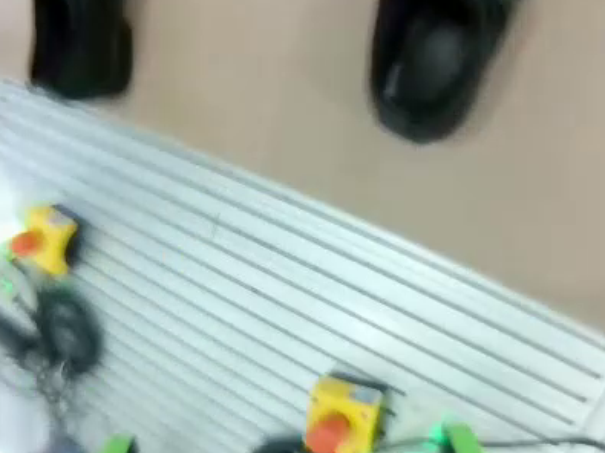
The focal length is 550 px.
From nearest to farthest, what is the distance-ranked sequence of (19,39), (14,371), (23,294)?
(19,39) → (23,294) → (14,371)

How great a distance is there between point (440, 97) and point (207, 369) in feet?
1.701

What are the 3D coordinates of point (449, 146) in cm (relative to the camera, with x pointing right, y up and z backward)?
(11.0, 6.2, -40.9)

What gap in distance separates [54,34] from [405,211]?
349 millimetres

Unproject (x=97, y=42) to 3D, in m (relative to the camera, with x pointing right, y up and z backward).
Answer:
(-0.180, 0.168, -0.457)

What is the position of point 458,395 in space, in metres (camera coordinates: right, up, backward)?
(0.173, -0.182, -0.576)

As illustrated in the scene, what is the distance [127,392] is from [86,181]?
0.326 metres

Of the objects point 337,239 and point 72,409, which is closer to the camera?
point 337,239

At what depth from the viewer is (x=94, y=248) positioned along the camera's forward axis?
77.7 cm

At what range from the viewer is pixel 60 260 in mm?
747

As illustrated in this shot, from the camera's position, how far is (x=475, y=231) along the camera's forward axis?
412 millimetres

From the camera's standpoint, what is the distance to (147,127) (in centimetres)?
52.6

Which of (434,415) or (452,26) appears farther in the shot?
(434,415)

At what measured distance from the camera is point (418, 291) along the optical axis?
579 millimetres

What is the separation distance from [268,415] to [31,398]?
0.508 m

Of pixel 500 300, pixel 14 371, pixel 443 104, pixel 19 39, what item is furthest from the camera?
pixel 14 371

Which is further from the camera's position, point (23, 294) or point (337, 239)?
point (23, 294)

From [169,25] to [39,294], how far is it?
1.701 feet

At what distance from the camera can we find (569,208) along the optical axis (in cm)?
37.8

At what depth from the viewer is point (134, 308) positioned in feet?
2.500

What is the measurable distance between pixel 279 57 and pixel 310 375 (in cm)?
37.9

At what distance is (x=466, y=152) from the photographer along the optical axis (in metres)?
0.404

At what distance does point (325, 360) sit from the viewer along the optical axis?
64.1 centimetres
